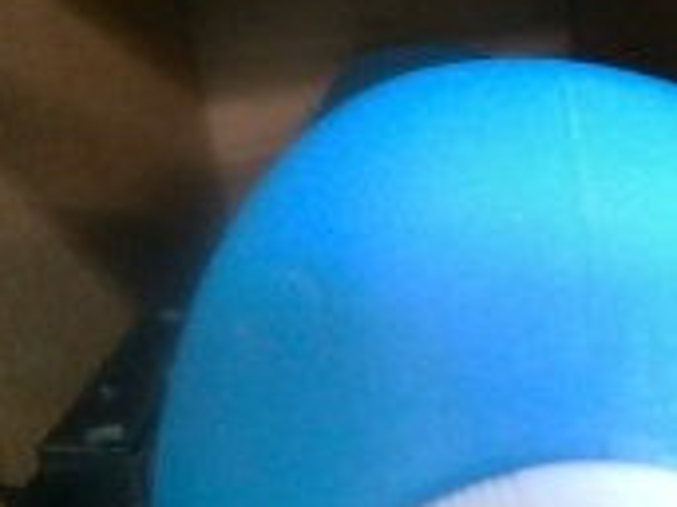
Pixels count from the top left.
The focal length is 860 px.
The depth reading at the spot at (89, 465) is 78 mm.
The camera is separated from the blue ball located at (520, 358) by 65 mm.
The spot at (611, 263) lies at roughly 66 mm from the camera.
